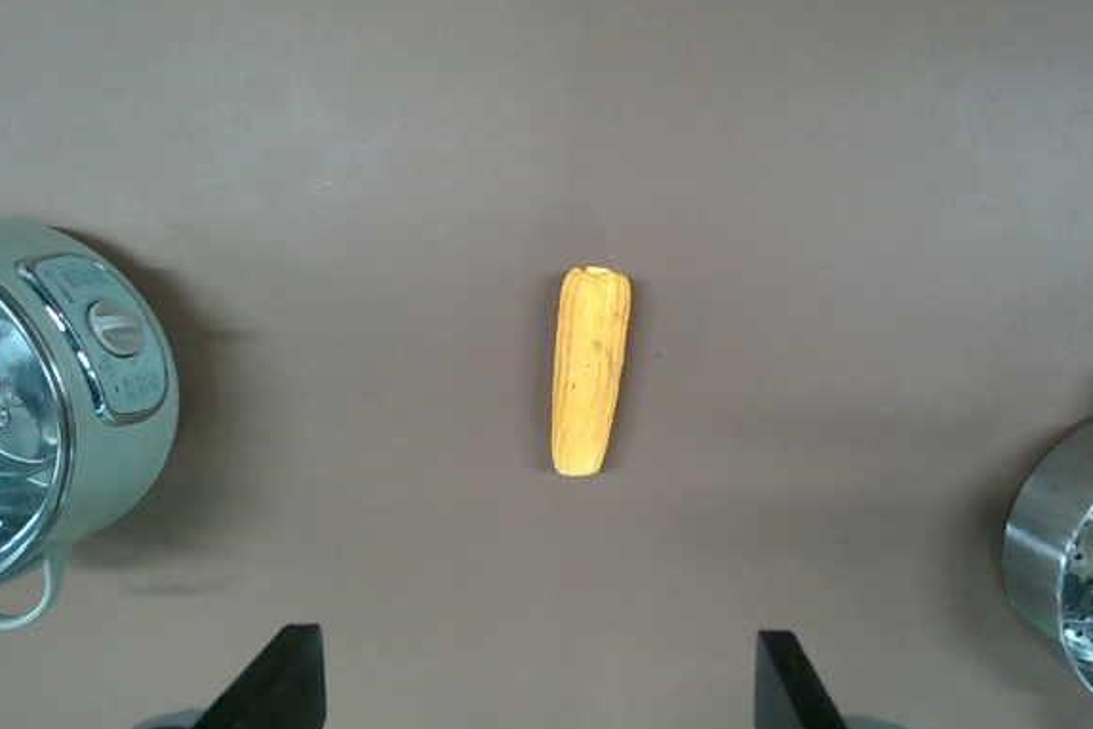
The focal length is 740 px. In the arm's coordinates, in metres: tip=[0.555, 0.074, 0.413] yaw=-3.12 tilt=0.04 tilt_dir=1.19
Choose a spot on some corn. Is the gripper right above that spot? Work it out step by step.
Corn: pixel (591, 372)
Where the gripper would land: (583, 382)
Error right in the image: about 0.006 m
Error up in the image: about 0.008 m
Image right, in the arm's axes = (cos(yaw), sin(yaw)) = (cos(-3.12), sin(-3.12)) = (-1.000, -0.022)
Image up, in the arm's axes = (-sin(yaw), cos(yaw)) = (0.022, -1.000)
Move = error right * image right + error up * image up = 0.006 * (-1.000, -0.022) + 0.008 * (0.022, -1.000) = (-0.006, -0.008) m
Target = tip + move = (0.555, 0.074) + (-0.006, -0.008) = (0.549, 0.066) m
Length of the move = sqrt((-0.006)^2 + (-0.008)^2) = 0.010 m
Lined up (within 0.02 m)? 0.010 < 0.02, so yes
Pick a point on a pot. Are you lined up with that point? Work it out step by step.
Pot: pixel (58, 423)
Where the gripper would land: (583, 382)
Error right in the image: about -0.324 m
Error up in the image: about -0.008 m
Image right, in the arm's axes = (cos(yaw), sin(yaw)) = (cos(-3.12), sin(-3.12)) = (-1.000, -0.022)
Image up, in the arm's axes = (-sin(yaw), cos(yaw)) = (0.022, -1.000)
Move = error right * image right + error up * image up = -0.324 * (-1.000, -0.022) + (-0.008) * (0.022, -1.000) = (0.324, 0.015) m
Target = tip + move = (0.555, 0.074) + (0.324, 0.015) = (0.879, 0.089) m
Length of the move = sqrt(0.324^2 + 0.015^2) = 0.324 m
Lined up (within 0.02 m)? 0.324 >= 0.02, so no
